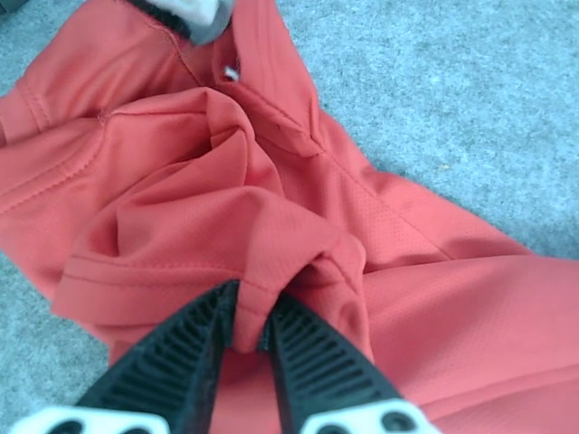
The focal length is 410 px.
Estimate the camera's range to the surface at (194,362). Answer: 3.6 in
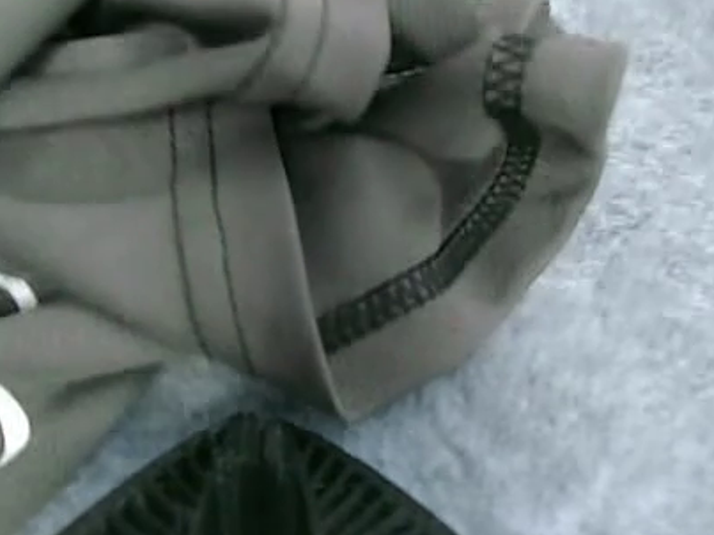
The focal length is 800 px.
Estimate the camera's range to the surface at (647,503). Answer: 5.4 in
